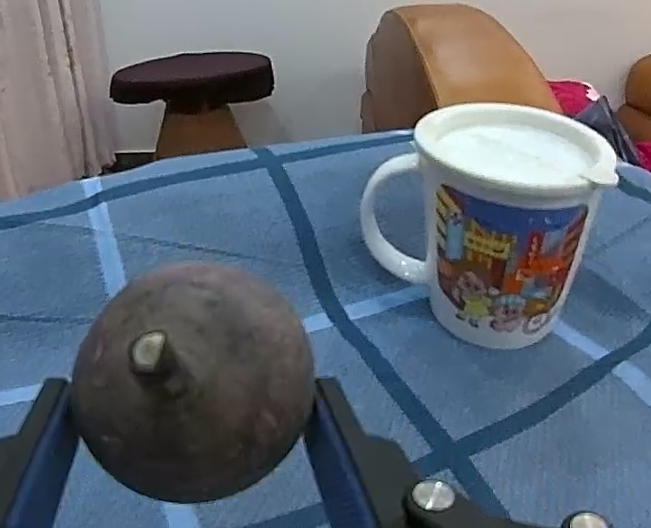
[request] Checking: how far is the white cartoon mug at (510, 232) from my camera right now?
(1) 41.9 cm (2) 77.8 cm (3) 22.5 cm (4) 12.1 cm
[reply] (3)
[request] So how far away from us is the spot at (183, 241) in this picture?
(1) 14.6 cm (2) 28.2 cm (3) 7.6 cm (4) 3.9 cm
[reply] (2)
[request] Estimate how far from the lens the spot at (164, 69) is.
(1) 272.0 cm (2) 386.4 cm (3) 191.5 cm (4) 134.8 cm
[reply] (3)
